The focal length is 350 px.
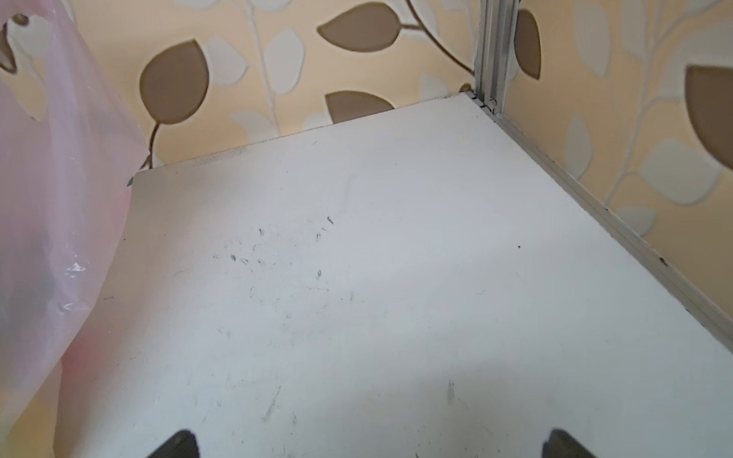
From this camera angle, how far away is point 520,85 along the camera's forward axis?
0.496 metres

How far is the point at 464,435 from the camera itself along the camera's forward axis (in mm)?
192

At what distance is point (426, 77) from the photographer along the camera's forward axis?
53.2cm

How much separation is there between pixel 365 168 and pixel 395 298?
182mm

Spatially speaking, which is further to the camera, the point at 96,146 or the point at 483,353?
the point at 96,146

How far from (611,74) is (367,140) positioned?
10.40 inches

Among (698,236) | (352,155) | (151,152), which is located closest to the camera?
(698,236)

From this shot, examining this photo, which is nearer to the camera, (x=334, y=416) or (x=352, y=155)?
(x=334, y=416)

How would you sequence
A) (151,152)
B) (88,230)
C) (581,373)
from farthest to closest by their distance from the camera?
1. (151,152)
2. (88,230)
3. (581,373)

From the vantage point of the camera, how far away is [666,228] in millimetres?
316

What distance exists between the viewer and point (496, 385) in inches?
8.28

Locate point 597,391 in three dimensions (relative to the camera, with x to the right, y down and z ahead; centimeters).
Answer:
(13.7, 9.1, 20.0)

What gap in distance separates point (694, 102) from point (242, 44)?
470 millimetres

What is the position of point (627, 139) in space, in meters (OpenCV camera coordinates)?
(0.255, -0.080, 0.342)

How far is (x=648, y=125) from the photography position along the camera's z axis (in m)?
0.319

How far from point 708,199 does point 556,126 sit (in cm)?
19.1

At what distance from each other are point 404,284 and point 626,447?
0.530 ft

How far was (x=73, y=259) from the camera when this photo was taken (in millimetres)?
231

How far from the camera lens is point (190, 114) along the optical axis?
49.1 centimetres

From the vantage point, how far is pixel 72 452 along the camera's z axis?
0.719 ft

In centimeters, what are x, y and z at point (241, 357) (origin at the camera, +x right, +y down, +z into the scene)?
(-9.1, 8.9, 24.9)

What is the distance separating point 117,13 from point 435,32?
1.287ft
